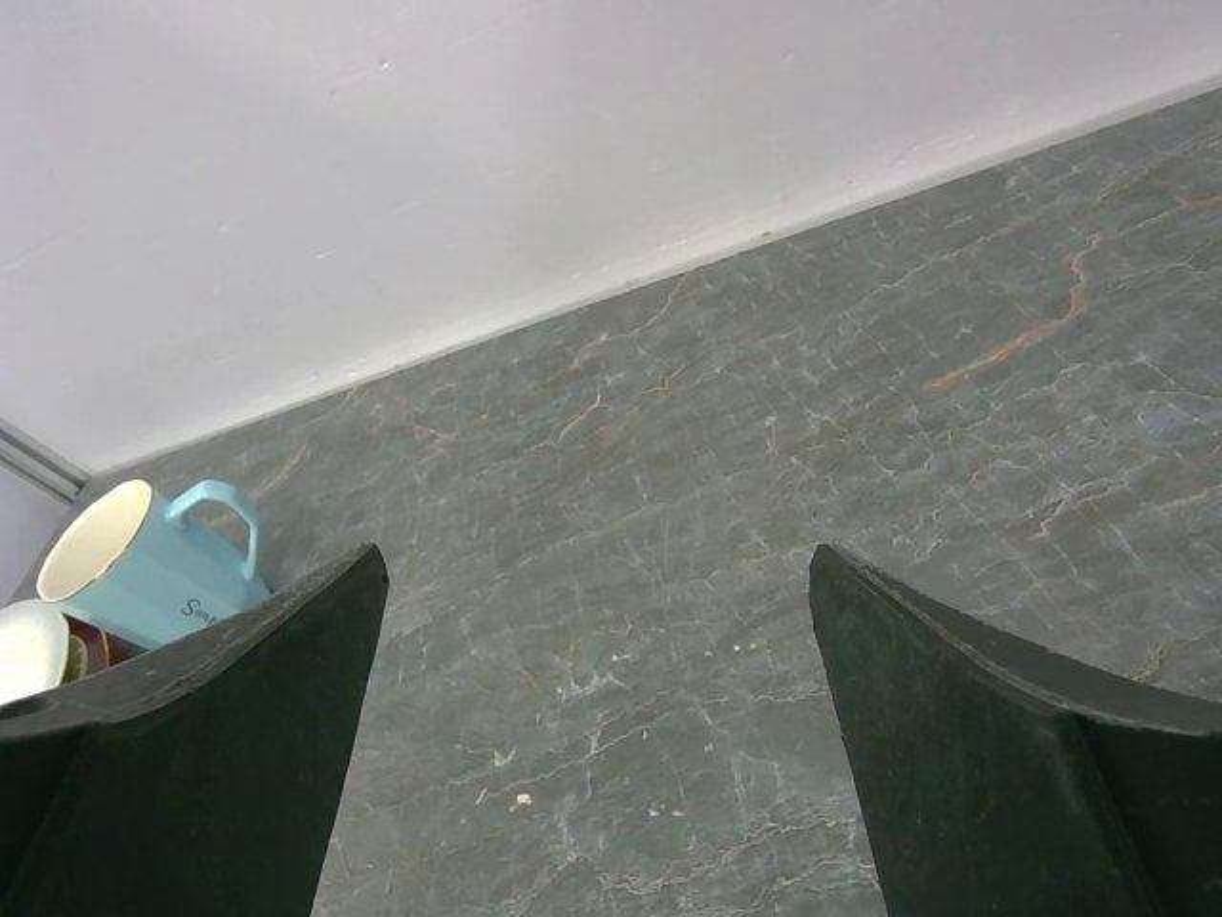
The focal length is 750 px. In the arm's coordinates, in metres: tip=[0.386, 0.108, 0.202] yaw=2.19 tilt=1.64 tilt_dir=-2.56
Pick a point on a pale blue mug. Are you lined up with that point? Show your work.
Pale blue mug: at (142, 572)
Where the gripper would land, going straight down: (826, 843)
Offset right in the image ≈ -0.329 m
Offset up in the image ≈ 0.161 m
Image right, in the arm's axes = (cos(yaw), sin(yaw)) = (cos(2.19), sin(2.19)) = (-0.580, 0.814)
Image up, in the arm's axes = (-sin(yaw), cos(yaw)) = (-0.814, -0.580)
Move = offset right × image right + offset up × image up = -0.329 × (-0.580, 0.814) + 0.161 × (-0.814, -0.580) = (0.060, -0.361) m
Goal = tip + move = (0.386, 0.108) + (0.060, -0.361) = (0.446, -0.253) m
Length of the move = √(0.060² + (-0.361)²) = 0.366 m
Lined up (within 0.02 m)? 0.366 ≥ 0.02, so no
